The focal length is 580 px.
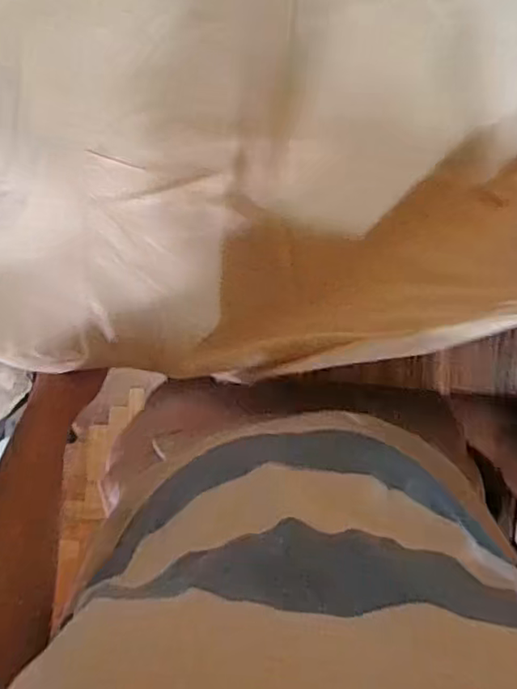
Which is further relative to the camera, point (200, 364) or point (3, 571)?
point (200, 364)

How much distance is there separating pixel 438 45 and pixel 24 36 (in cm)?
39.2

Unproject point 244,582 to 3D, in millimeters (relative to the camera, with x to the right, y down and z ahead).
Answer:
(-8, 120, 345)

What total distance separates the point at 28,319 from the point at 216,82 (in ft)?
0.94

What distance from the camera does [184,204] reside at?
0.54 meters

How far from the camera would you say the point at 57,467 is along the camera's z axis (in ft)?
1.82

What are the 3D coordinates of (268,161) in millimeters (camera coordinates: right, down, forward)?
(9, -180, 538)

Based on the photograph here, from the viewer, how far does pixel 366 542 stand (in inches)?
14.17

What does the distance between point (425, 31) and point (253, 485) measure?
0.43m

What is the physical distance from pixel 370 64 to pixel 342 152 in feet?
0.30

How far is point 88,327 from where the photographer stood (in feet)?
1.82

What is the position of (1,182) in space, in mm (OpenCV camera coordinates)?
(-240, -153, 515)

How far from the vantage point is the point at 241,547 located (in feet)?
1.15

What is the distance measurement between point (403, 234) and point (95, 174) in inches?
11.52

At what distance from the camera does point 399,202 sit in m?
0.54

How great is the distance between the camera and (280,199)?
54.1cm

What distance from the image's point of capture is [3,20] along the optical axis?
0.48m

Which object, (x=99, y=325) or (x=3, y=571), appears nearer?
(x=3, y=571)

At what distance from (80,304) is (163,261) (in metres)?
0.09

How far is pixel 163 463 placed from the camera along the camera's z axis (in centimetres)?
55.4
